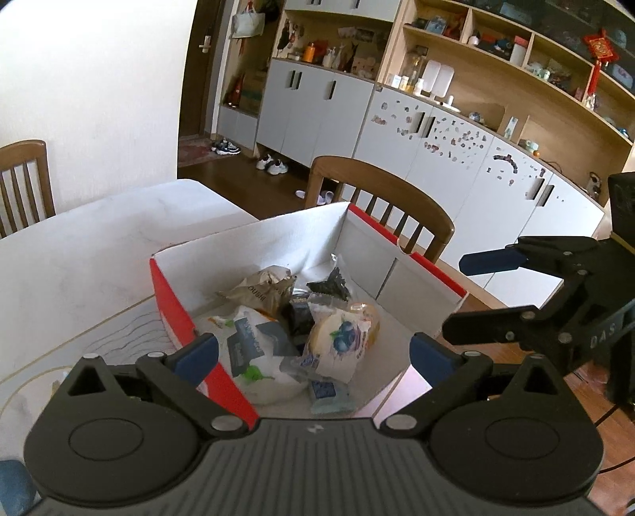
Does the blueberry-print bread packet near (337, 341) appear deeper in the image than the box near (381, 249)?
no
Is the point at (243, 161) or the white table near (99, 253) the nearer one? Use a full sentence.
Comparing how far the point at (243, 161) and the white table near (99, 253) are from the camera, the nearer is the white table near (99, 253).
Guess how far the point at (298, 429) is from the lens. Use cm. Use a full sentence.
Looking through the camera, the point at (298, 429) is about 5.6 cm away.
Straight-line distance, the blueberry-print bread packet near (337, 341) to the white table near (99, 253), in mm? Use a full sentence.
The Euclidean distance from the blueberry-print bread packet near (337, 341) to the white table near (99, 253) measures 374 mm.
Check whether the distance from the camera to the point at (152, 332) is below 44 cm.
yes
